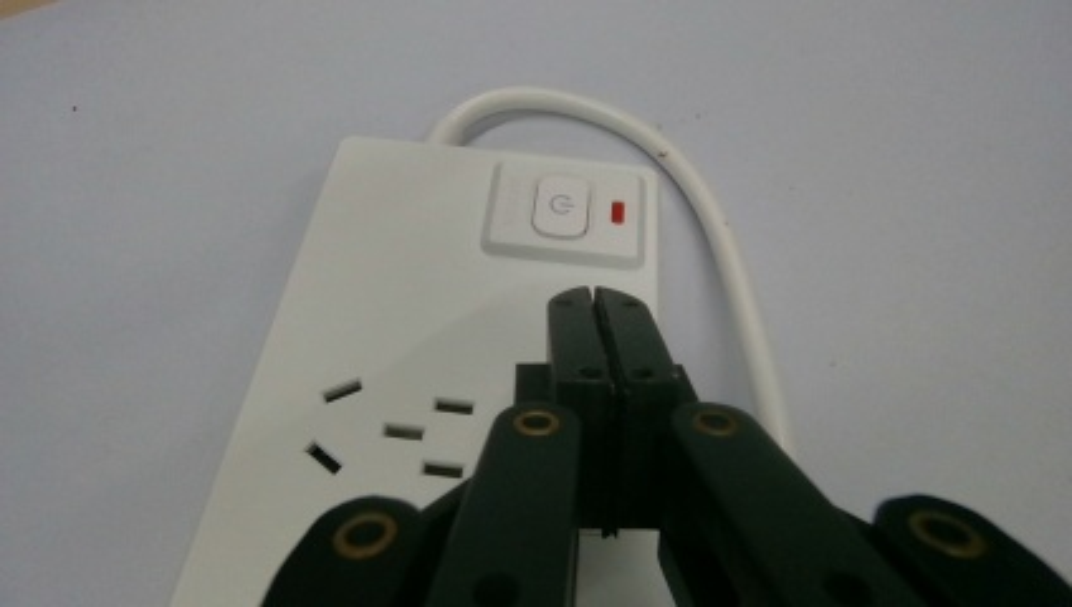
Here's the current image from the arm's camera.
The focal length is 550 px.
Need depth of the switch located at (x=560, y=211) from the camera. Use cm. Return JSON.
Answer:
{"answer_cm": 13}
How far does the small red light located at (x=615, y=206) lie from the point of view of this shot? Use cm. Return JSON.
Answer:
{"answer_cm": 14}
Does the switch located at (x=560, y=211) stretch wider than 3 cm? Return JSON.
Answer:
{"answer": false}
